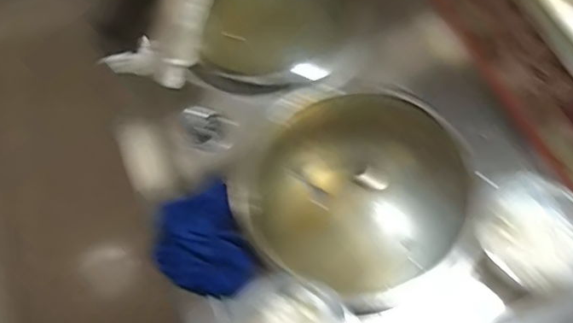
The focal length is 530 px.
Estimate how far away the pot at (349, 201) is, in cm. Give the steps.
Edge pixels: (227, 189), (472, 189)
Physical size ≈ 34.1 cm
Apparent size = 472 − 227 = 245 px
Distance = focal length × physical size ÷ apparent size = 530 × 34.1 ÷ 245 = 73.8 cm
